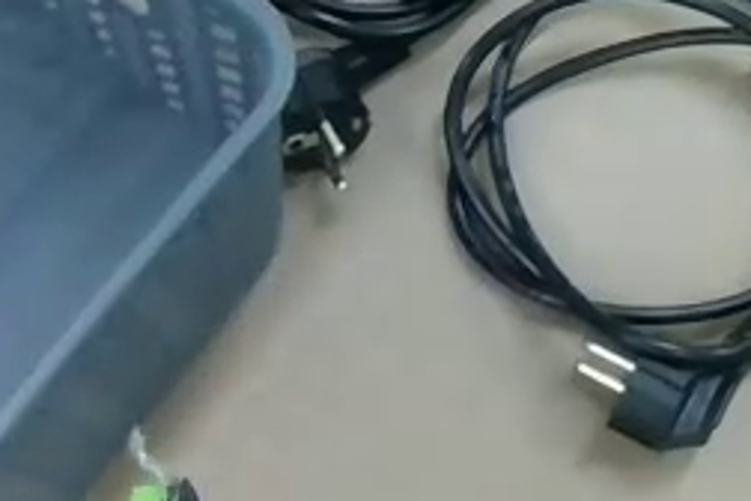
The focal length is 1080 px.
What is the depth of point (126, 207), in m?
0.373
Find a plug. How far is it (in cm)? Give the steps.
Pixel: (672, 407)
Opposite edges: (639, 443), (658, 364)
Span in pixels = sqrt((658 - 639)^2 + (443 - 364)^2) = 81 px
Actual span ≈ 2.7 cm
Distance = focal length * actual span / span in pixels = 1080 * 2.7 / 81 = 36.0 cm
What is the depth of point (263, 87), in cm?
29.3
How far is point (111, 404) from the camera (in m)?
0.300
